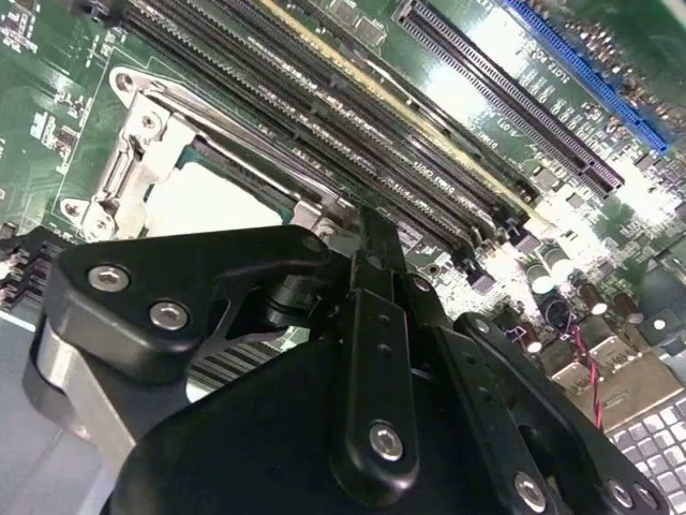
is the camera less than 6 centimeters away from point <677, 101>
no
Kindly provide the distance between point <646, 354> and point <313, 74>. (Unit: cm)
16.4 centimeters
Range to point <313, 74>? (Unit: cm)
13.0 centimeters
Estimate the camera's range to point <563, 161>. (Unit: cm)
13.5 centimeters
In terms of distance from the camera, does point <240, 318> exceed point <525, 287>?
no
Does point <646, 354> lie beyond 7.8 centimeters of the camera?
yes
